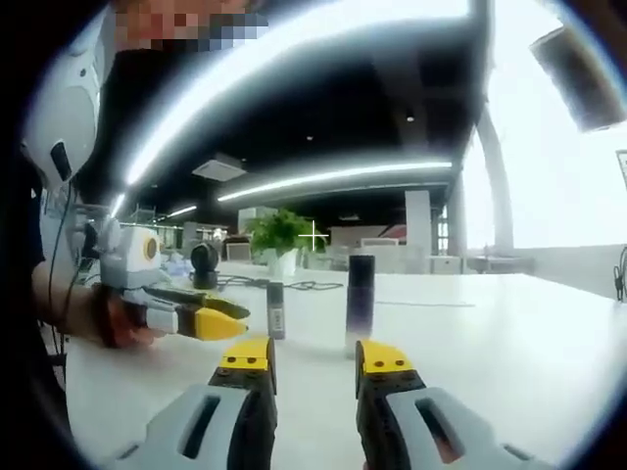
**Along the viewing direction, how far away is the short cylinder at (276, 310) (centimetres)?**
approximately 26.4cm

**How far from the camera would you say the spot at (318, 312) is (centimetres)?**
approximately 41.2cm

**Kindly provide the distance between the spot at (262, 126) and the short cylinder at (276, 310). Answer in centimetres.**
approximately 308.5cm

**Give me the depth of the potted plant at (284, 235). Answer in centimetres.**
approximately 89.2cm

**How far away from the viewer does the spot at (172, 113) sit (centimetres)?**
approximately 191.3cm

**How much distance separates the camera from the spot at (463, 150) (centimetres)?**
approximately 283.3cm

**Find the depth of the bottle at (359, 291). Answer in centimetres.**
approximately 21.8cm

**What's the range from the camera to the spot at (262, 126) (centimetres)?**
approximately 264.6cm

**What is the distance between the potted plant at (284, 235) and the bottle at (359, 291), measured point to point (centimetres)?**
approximately 70.9cm

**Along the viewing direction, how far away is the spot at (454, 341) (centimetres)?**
approximately 22.3cm

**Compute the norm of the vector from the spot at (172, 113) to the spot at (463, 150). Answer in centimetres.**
approximately 471.6cm

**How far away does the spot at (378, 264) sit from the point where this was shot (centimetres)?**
approximately 144.3cm

